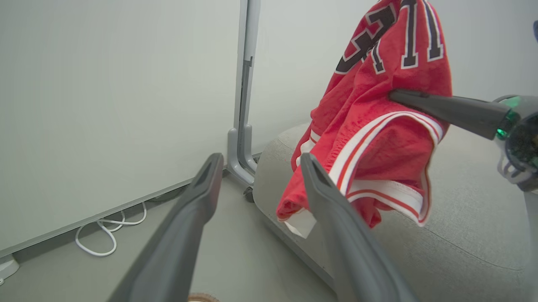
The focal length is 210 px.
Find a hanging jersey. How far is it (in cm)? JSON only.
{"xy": [378, 126], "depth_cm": 15.8}
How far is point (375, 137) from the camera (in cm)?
15.7
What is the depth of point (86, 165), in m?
0.498
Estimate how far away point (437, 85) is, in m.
0.160
